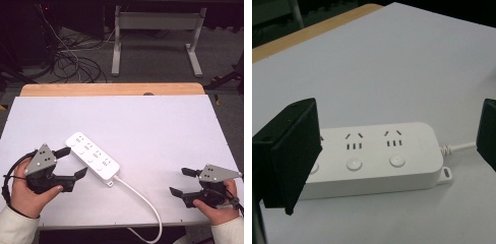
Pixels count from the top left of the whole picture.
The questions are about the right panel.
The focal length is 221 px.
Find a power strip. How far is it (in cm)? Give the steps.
Location: (371, 157)
Endpoints: (366, 126), (372, 193)
Apparent size = sqrt((372 - 366)**2 + (193 - 126)**2) = 67 px
True size ~ 7.2 cm
Depth = focal length * true size / apparent size = 221 * 7.2 / 67 = 23.7 cm
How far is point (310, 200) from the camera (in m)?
0.220
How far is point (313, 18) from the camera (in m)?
2.208
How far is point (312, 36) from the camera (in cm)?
52.9
